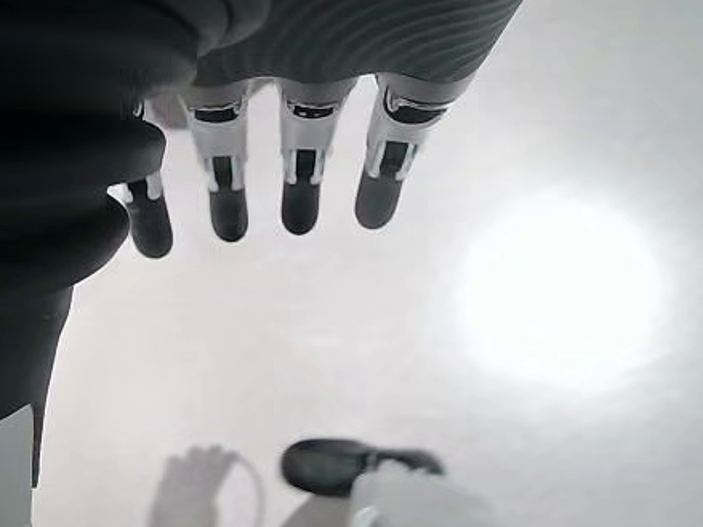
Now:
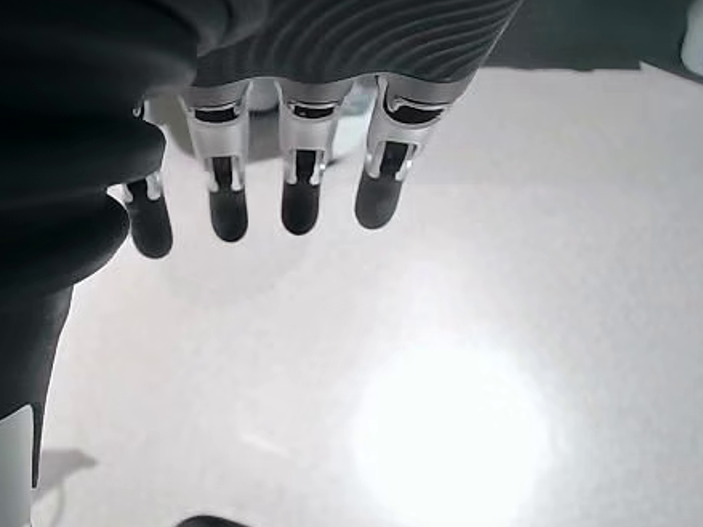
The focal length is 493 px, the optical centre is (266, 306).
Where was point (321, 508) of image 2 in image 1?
[407, 402]
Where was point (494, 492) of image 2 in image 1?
[579, 334]
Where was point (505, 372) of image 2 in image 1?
[558, 210]
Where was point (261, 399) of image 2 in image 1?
[320, 322]
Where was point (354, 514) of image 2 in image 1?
[441, 398]
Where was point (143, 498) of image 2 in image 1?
[246, 440]
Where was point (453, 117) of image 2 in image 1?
out of view
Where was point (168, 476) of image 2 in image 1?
[261, 415]
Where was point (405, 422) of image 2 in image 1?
[466, 296]
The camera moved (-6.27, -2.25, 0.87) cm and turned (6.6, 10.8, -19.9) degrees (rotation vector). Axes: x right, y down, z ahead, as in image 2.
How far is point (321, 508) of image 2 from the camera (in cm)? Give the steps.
Match in image 1: (407, 402)
Lens distortion: small
With the camera's turn undone = (407, 402) rotated by (-6.6, -10.8, 19.9) degrees = (265, 485)
Parallax in x = 265 - 321 = -56 px
Pixels from centre = 265 - 266 = -1 px
Depth = (focal length × move right - pixels from centre × move ahead) / parallax = (493 × (-6.27) - (-1) × 0.87) / (-56) = (-3091.11 - (-0.87)) / (-56) = -3090.24 / (-56) = 55.2 cm
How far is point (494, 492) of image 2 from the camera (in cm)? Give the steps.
Match in image 1: (579, 334)
Lens distortion: small
With the camera's turn undone = (579, 334) rotated by (-6.6, -10.8, 19.9) degrees = (434, 469)
Parallax in x = 434 - 494 = -60 px
Pixels from centre = 434 - 266 = 168 px
Depth = (focal length × move right - pixels from centre × move ahead) / parallax = (493 × (-6.27) - 168 × 0.87) / (-60) = (-3091.11 - 146.16) / (-60) = -3237.27 / (-60) = 54.0 cm
